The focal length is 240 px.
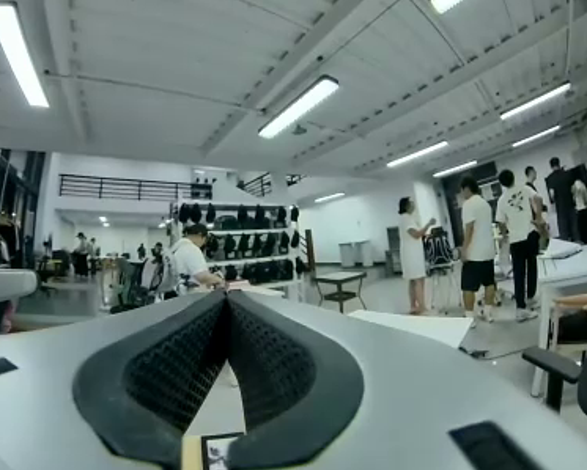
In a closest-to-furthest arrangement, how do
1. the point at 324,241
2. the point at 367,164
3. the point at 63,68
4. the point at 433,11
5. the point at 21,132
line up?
the point at 63,68, the point at 433,11, the point at 21,132, the point at 367,164, the point at 324,241

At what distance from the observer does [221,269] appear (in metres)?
3.156

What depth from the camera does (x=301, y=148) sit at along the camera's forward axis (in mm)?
4319

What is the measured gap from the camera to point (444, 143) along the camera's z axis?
12.635ft

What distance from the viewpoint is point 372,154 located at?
4872mm

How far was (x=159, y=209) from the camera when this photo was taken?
467.8 centimetres

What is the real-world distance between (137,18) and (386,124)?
373.7 cm

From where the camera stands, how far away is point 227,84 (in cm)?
208.6

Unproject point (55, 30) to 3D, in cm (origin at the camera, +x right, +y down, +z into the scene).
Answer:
(-154.9, -130.6, 69.5)

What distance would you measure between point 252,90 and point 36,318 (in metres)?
3.867

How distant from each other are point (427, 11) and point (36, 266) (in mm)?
7016

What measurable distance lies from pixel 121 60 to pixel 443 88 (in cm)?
367.5

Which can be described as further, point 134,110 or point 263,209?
point 263,209

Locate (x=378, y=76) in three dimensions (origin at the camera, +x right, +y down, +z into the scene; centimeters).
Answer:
(106.6, -173.1, 236.3)

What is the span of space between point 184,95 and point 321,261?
473.5cm

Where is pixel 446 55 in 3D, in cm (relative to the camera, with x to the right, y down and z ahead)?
(182.6, -181.4, 207.1)

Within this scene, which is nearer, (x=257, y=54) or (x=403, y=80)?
(x=257, y=54)

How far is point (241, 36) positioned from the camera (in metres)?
1.489

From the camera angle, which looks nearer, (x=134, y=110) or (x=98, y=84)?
(x=98, y=84)

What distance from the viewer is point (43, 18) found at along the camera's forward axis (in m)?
0.644

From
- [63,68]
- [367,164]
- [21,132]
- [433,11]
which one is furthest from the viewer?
[367,164]

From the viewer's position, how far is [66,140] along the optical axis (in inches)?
88.22

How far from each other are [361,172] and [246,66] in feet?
12.246
